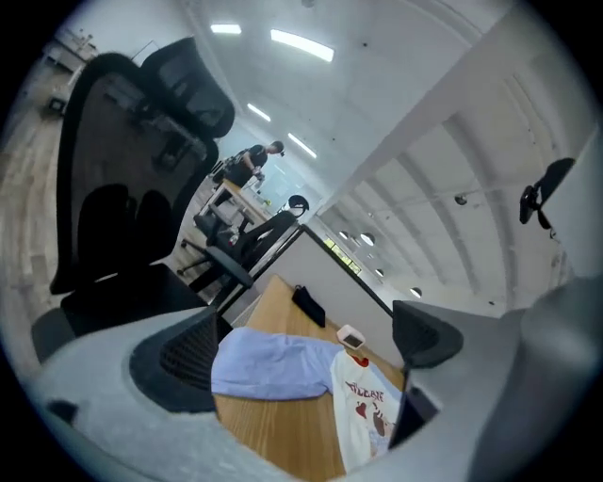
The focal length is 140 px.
Depth reading at the point at <291, 125>? Tell me briefly. Answer: Approximately 4.61 meters.
Are the camera and the point at <353, 138> less than 2.1 meters apart? Answer: no
Of the two, the point at <318, 116> and the point at <264, 329>, which one is farther back? Tell me briefly. Answer: Probably the point at <318, 116>.
Estimate depth: the point at <362, 164>. Tell me briefly. Answer: About 1.72 meters from the camera.
Estimate the real-world distance between the point at <353, 138> and the point at <427, 148>. Tell me briefly. Answer: Approximately 2.05 meters.
distance from camera to the point at <254, 167>? Answer in a sentence. Answer: It's 1.96 meters away.
Tell me the distance from the camera to the point at <427, 148>. Tell me briefly. Answer: Looks like 1.97 meters.
